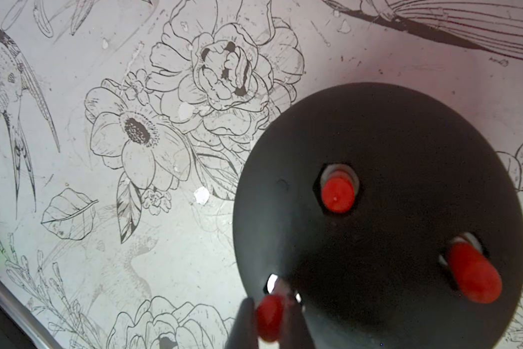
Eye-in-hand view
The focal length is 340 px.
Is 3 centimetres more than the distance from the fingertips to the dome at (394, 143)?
no
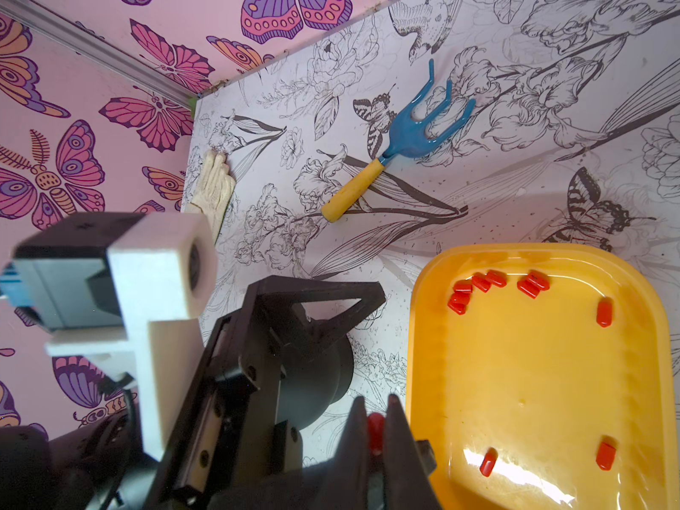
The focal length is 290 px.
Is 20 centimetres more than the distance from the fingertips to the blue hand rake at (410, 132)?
no
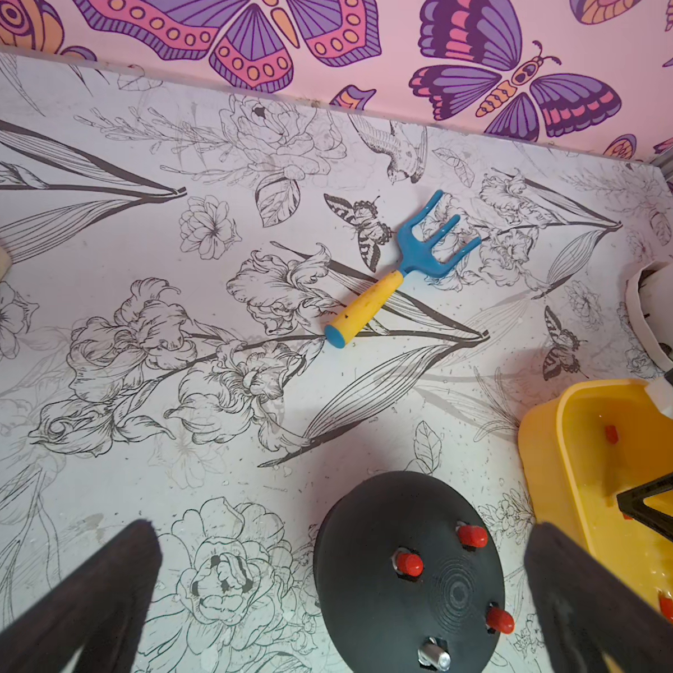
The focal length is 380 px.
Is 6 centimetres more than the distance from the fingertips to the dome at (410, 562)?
no
